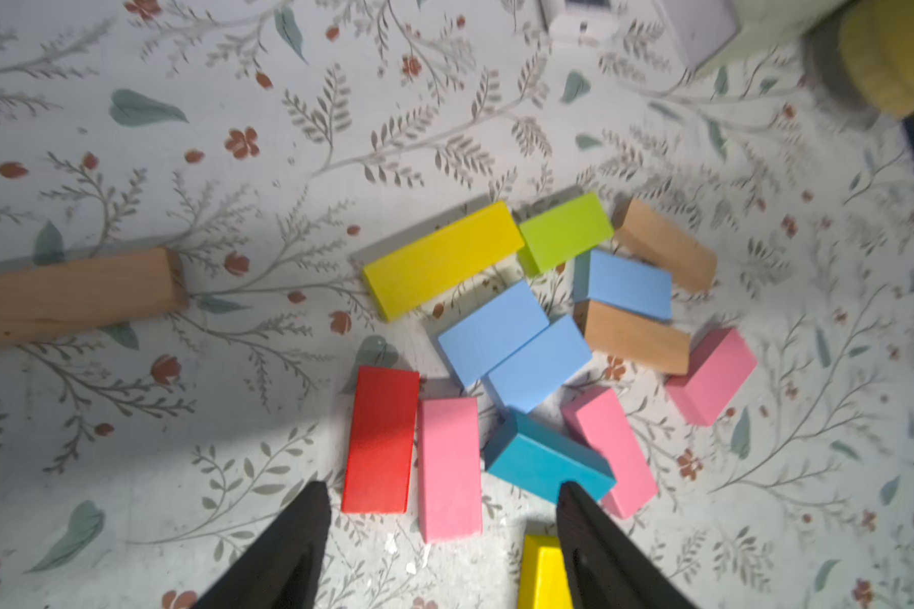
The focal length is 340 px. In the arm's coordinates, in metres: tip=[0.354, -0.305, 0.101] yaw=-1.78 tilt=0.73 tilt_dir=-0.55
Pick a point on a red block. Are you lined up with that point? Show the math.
Red block: at (381, 438)
Spot straight below the gripper: (399, 450)
Error right in the picture ≈ -0.009 m
Error up in the picture ≈ 0.006 m
Picture right, in the arm's axes = (cos(yaw), sin(yaw)) = (cos(-1.78), sin(-1.78)) = (-0.208, -0.978)
Picture up, in the arm's axes = (-sin(yaw), cos(yaw)) = (0.978, -0.208)
Move = error right × picture right + error up × picture up = -0.009 × (-0.208, -0.978) + 0.006 × (0.978, -0.208) = (0.008, 0.008) m
Target = tip + move = (0.354, -0.305) + (0.008, 0.008) = (0.362, -0.297) m
Length of the move = √(0.008² + 0.008²) = 0.011 m
Lined up (within 0.02 m)? 0.011 < 0.02, so yes
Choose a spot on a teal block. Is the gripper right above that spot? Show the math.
Teal block: at (545, 458)
Spot straight below the gripper: (399, 450)
Error right in the picture ≈ 0.069 m
Error up in the picture ≈ -0.005 m
Picture right, in the arm's axes = (cos(yaw), sin(yaw)) = (cos(-1.78), sin(-1.78)) = (-0.208, -0.978)
Picture up, in the arm's axes = (-sin(yaw), cos(yaw)) = (0.978, -0.208)
Move = error right × picture right + error up × picture up = 0.069 × (-0.208, -0.978) + (-0.005) × (0.978, -0.208) = (-0.019, -0.066) m
Target = tip + move = (0.354, -0.305) + (-0.019, -0.066) = (0.335, -0.371) m
Length of the move = √((-0.019)² + (-0.066)²) = 0.069 m
Lined up (within 0.02 m)? 0.069 ≥ 0.02, so no
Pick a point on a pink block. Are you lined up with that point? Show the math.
Pink block: at (450, 466)
Spot straight below the gripper: (399, 450)
Error right in the picture ≈ 0.025 m
Error up in the picture ≈ -0.008 m
Picture right, in the arm's axes = (cos(yaw), sin(yaw)) = (cos(-1.78), sin(-1.78)) = (-0.208, -0.978)
Picture up, in the arm's axes = (-sin(yaw), cos(yaw)) = (0.978, -0.208)
Move = error right × picture right + error up × picture up = 0.025 × (-0.208, -0.978) + (-0.008) × (0.978, -0.208) = (-0.013, -0.023) m
Target = tip + move = (0.354, -0.305) + (-0.013, -0.023) = (0.341, -0.328) m
Length of the move = √((-0.013)² + (-0.023)²) = 0.026 m
Lined up (within 0.02 m)? 0.026 ≥ 0.02, so no
